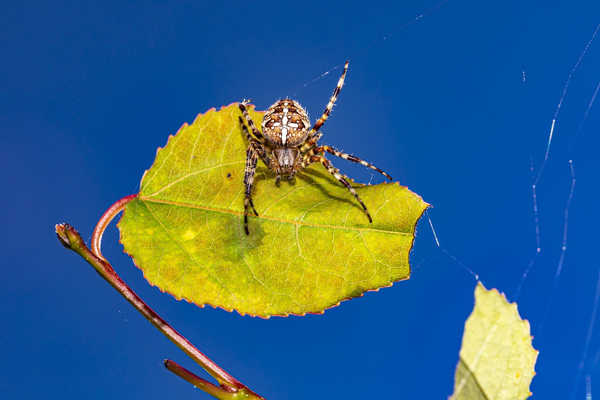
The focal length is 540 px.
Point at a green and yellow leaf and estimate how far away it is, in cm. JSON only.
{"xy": [280, 241], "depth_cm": 7.2}
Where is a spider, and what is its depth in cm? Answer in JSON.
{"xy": [291, 145], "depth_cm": 10.1}
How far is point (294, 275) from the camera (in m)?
0.069
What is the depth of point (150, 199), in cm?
7.7
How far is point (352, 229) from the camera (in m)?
0.069
